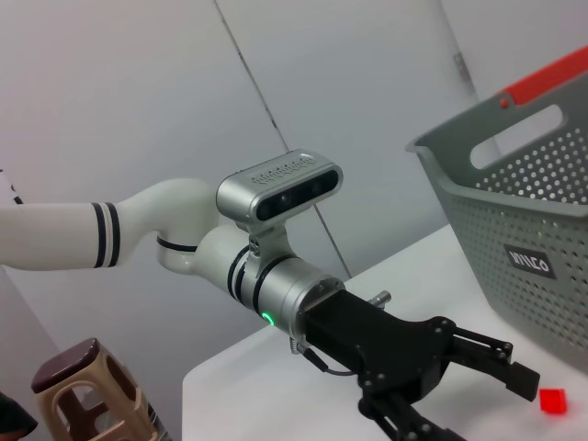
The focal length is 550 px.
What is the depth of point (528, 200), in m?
0.372
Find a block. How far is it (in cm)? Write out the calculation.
Position in the image: (551, 401)
Edge pixels: (553, 388), (553, 415)
Apparent size = 415 - 388 = 27 px
Real size: about 1.9 cm
Distance = focal length * real size / apparent size = 550 * 1.9 / 27 = 38.7 cm
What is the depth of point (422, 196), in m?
0.891
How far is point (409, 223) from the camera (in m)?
0.900
